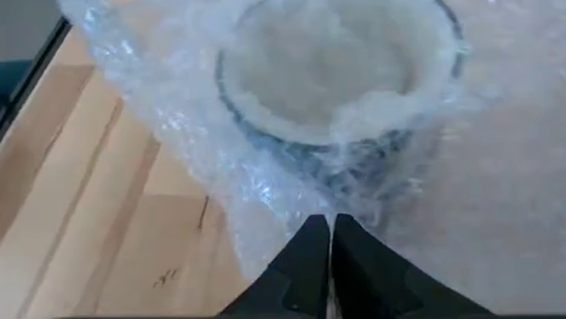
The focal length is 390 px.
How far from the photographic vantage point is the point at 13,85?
350 mm

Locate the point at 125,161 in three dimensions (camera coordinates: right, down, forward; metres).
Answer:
(-0.109, 0.002, 0.275)

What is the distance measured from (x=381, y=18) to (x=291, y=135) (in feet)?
0.189

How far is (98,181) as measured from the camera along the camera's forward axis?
0.888 feet

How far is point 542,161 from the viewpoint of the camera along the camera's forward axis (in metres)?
0.214

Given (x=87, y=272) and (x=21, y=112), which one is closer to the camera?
(x=87, y=272)

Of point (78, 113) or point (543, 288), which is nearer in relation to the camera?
point (543, 288)

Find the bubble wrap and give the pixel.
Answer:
(325, 195)

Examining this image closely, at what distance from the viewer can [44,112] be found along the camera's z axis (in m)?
0.321

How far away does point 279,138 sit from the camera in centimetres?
11.8

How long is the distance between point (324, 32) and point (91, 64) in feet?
0.866

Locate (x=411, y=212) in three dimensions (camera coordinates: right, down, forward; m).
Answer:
(0.071, 0.029, 0.213)

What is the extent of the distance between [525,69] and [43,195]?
33.1cm

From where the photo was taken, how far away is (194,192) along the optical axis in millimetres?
250

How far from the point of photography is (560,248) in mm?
189

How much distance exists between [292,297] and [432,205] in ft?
0.564

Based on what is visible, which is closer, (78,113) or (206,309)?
(206,309)

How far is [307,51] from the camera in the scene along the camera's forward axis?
146 mm
